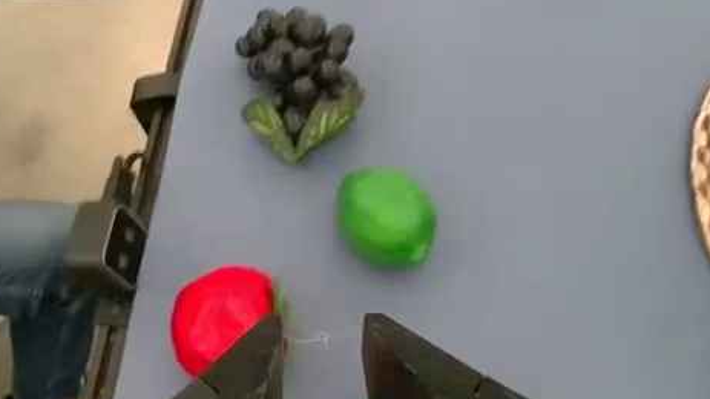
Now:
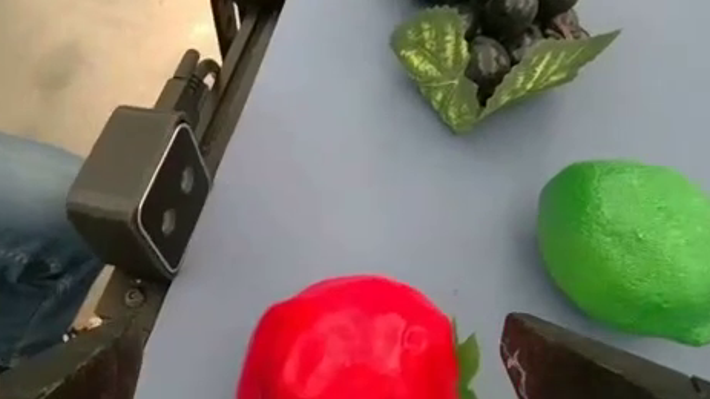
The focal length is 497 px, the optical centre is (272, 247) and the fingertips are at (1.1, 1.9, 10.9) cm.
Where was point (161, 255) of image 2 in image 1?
[124, 279]
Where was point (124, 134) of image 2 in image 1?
[87, 219]
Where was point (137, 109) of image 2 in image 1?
[91, 203]
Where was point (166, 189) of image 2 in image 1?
[117, 243]
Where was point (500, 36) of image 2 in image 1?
[298, 105]
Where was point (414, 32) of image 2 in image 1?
[253, 111]
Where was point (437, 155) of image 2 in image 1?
[283, 181]
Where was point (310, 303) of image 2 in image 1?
[194, 287]
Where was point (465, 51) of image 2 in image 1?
[279, 119]
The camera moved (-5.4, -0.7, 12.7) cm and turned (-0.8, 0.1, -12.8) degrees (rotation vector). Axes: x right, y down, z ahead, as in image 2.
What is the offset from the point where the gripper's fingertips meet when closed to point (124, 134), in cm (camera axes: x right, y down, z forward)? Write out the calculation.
In image 1: (87, 219)
Lens distortion: small
Without the rotation = (87, 219) rotated by (0.8, -0.1, 12.8) degrees = (97, 172)
Disparity in y = 172 − 134 = 38 px
Pixels from centre = 172 − 247 = -75 px
Depth = (focal length × move down − pixels from centre × move ahead) ÷ disparity = (497 × (-0.7) − (-75) × 12.7) ÷ 38 = (-347.9 − (-952.5)) ÷ 38 = 604.6 ÷ 38 = 15.9 cm
Right of the camera = (x − centre x) × depth ÷ focal length = (124 − 272) × 15.9 ÷ 497 = -4.7 cm
Down from the camera = (y − centre y) × depth ÷ focal length = (134 − 247) × 15.9 ÷ 497 = -3.6 cm
Offset = (right, down, depth) − fingertips = (-4.7, -3.6, 15.9) − (1.1, 1.9, 10.9) = (-5.8, -5.5, 5.0) cm
Between the fingers? no
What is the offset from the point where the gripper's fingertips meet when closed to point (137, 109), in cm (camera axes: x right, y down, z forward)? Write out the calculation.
In image 1: (91, 203)
Lens distortion: small
Without the rotation = (91, 203) rotated by (0.8, -0.1, 12.8) degrees = (105, 157)
Disparity in y = 157 − 109 = 48 px
Pixels from centre = 157 − 247 = -90 px
Depth = (focal length × move down − pixels from centre × move ahead) ÷ disparity = (497 × (-0.7) − (-90) × 12.7) ÷ 48 = (-347.9 − (-1143)) ÷ 48 = 795.1 ÷ 48 = 16.6 cm
Right of the camera = (x − centre x) × depth ÷ focal length = (137 − 272) × 16.6 ÷ 497 = -4.5 cm
Down from the camera = (y − centre y) × depth ÷ focal length = (109 − 247) × 16.6 ÷ 497 = -4.6 cm
Offset = (right, down, depth) − fingertips = (-4.5, -4.6, 16.6) − (1.1, 1.9, 10.9) = (-5.6, -6.5, 5.7) cm
Between the fingers? no
